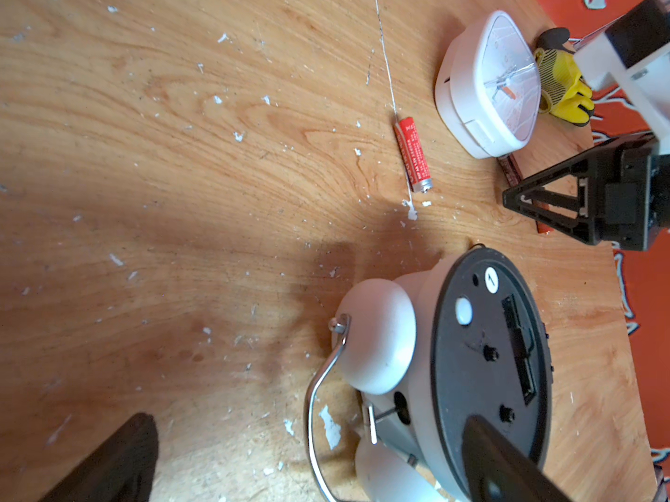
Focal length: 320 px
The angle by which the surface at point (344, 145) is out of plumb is 90 deg.
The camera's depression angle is 50 deg.
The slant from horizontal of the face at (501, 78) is 14 deg.
